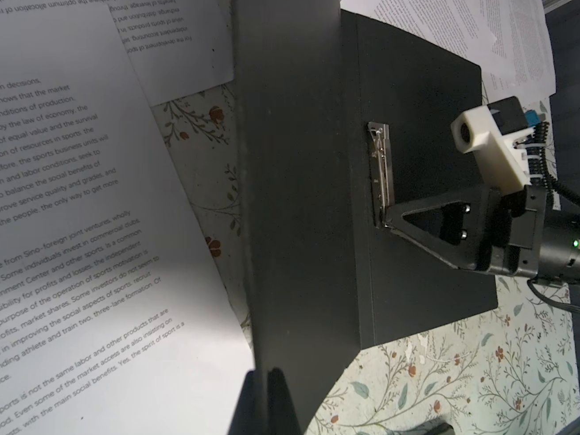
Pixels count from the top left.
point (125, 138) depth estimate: 0.180 metres
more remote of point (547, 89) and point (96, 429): Point (547, 89)
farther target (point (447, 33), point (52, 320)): Point (447, 33)
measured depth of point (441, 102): 0.375 metres
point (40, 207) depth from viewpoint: 0.153 metres
